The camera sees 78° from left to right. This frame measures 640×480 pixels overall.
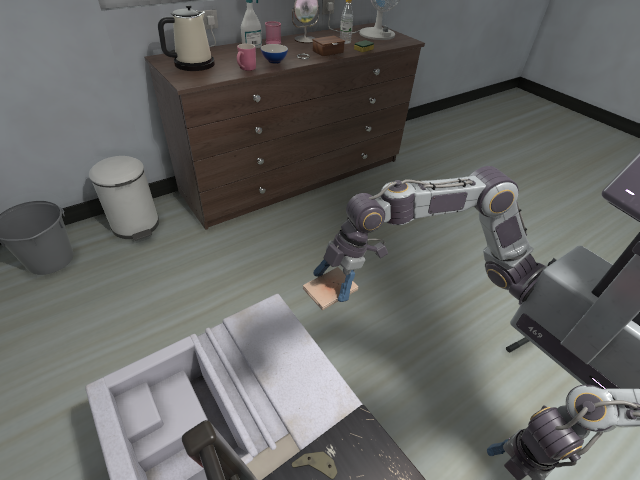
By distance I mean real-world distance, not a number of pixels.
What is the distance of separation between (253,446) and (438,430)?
726 millimetres

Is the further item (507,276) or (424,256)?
(424,256)

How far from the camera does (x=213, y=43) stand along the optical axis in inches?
80.98

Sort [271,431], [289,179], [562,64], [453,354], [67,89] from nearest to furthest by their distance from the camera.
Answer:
[271,431]
[453,354]
[67,89]
[289,179]
[562,64]

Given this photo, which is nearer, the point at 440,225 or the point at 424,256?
the point at 424,256

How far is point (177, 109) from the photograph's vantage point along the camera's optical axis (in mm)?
1774

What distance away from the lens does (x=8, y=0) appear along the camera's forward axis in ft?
5.01

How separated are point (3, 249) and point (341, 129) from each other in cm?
189.5

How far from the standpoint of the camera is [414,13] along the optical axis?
8.847 ft

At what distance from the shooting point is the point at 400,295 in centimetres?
192.0

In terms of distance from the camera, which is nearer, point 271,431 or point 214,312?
point 271,431

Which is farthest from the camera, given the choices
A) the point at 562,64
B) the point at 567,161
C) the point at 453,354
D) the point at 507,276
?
the point at 562,64

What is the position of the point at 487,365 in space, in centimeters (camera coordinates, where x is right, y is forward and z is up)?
(70.6, 166.5, -52.9)

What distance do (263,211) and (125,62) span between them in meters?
1.01

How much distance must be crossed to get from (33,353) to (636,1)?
4.45 m

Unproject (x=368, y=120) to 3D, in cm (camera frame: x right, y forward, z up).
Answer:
(29.4, 239.3, 72.4)

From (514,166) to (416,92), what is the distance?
96.6cm

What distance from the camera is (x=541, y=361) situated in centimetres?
169.2

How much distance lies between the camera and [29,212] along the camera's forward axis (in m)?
1.91

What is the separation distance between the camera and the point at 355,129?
2.37 meters

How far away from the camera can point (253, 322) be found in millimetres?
1408

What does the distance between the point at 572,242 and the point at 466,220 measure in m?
0.60

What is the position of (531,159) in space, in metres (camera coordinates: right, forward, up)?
(1.575, 2.940, 0.600)
